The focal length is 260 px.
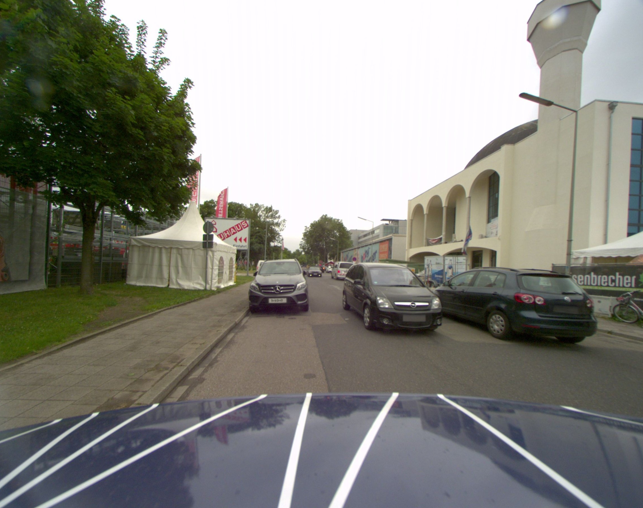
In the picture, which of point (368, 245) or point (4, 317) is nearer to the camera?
point (4, 317)

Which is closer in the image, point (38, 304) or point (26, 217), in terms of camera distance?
point (38, 304)

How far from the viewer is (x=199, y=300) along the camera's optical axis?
31.7 ft

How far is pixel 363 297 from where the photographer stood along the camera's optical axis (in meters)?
6.52

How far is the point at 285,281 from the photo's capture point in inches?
322

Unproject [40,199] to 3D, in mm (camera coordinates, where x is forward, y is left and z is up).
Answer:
(8507, 9787, 1873)

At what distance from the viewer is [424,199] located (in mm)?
35087

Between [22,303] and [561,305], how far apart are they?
12.8 metres

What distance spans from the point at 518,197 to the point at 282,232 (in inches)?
2373

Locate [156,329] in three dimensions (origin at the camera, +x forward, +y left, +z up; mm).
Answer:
(5711, 3879, -1760)

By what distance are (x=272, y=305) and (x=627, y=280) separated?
483 inches

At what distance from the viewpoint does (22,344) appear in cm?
406

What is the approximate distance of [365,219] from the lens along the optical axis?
38.5 meters

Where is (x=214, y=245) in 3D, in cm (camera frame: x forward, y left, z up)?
(1198, 515, 41)

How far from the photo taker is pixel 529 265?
1866 centimetres

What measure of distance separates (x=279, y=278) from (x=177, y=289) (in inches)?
245

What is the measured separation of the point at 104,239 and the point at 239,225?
12546 millimetres

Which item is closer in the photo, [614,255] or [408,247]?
[614,255]

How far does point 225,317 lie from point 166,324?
1.62m

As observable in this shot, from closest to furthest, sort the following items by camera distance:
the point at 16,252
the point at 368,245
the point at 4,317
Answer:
the point at 4,317 → the point at 16,252 → the point at 368,245

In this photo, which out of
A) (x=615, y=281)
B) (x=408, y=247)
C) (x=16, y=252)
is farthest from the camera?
(x=408, y=247)

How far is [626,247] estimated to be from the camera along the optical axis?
12.5m

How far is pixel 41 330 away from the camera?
483 cm
